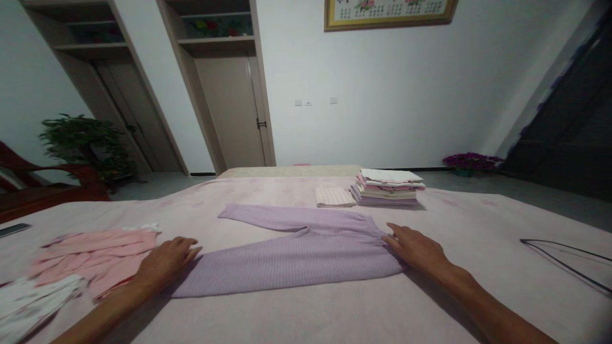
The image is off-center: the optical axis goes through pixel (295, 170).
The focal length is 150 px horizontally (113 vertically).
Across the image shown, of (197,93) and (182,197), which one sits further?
(197,93)

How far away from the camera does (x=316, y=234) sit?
17.27 inches

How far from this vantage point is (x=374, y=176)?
0.562 m

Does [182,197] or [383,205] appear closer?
[383,205]

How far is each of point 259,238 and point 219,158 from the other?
2095 millimetres

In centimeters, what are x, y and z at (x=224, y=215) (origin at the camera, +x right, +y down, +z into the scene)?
(-27.1, 22.8, 56.7)

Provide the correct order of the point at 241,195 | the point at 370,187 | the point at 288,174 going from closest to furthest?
the point at 370,187, the point at 241,195, the point at 288,174

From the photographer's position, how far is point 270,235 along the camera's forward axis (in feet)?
1.470

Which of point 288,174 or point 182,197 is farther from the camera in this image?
point 288,174

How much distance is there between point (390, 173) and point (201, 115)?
2136 millimetres

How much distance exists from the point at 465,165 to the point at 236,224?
282.5 cm

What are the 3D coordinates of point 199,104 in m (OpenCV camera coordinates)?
(-1.139, -1.031, 1.759)

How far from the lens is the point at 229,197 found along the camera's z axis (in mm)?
703

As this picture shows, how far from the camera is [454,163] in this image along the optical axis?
1.958 metres

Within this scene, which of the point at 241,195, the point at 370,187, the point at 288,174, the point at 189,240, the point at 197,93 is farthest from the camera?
the point at 197,93

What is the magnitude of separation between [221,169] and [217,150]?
0.387 meters

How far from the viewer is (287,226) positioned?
0.476 m

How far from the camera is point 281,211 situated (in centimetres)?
57.1

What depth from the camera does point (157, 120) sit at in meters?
1.942

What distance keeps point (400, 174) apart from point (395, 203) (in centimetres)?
15.4

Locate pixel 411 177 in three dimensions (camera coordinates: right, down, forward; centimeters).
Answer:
(41.8, 3.6, 53.8)

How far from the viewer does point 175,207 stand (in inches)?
25.01

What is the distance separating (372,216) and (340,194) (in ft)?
0.539
